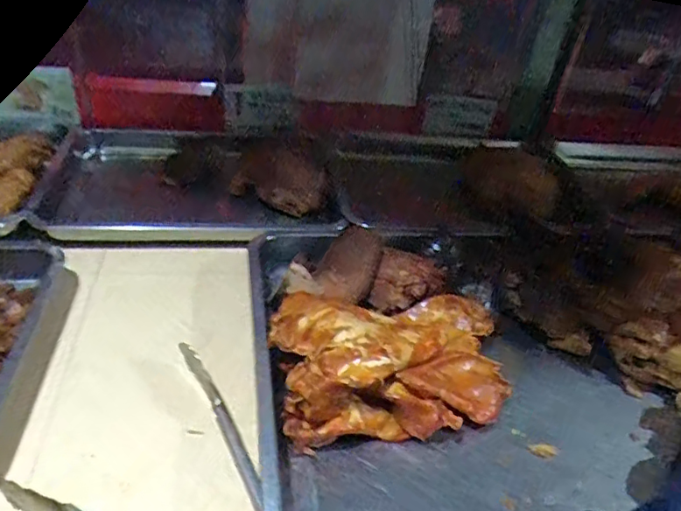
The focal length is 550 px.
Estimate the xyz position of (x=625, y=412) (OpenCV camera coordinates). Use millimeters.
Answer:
(278, 153, 535)

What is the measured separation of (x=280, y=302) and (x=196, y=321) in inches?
4.56

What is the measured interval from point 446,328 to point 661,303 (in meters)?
0.269

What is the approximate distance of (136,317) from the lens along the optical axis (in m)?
0.561

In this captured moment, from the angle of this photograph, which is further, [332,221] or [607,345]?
[332,221]

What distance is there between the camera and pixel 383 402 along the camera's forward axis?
18.32 inches

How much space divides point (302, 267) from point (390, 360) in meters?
0.146

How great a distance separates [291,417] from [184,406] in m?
0.102

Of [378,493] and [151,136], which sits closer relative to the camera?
[378,493]

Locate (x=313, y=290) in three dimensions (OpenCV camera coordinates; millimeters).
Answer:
(-26, 34, 536)

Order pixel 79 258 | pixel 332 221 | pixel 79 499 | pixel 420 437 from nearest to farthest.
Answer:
pixel 79 499
pixel 420 437
pixel 79 258
pixel 332 221

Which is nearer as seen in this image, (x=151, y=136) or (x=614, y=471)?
(x=614, y=471)

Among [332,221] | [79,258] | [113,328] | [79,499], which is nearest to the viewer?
[79,499]

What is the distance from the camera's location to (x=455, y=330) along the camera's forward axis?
0.533 meters

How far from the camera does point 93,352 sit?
1.709ft

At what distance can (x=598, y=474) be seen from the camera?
46.8 centimetres

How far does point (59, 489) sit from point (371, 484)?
9.40 inches

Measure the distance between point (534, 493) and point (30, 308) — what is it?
0.477m

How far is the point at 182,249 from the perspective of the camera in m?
0.641

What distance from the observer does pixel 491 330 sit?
0.557 meters

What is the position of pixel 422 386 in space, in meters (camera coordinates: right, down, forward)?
(0.070, 0.111, 0.466)

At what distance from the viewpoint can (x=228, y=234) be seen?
642 mm

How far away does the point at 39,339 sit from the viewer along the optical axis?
1.625 feet
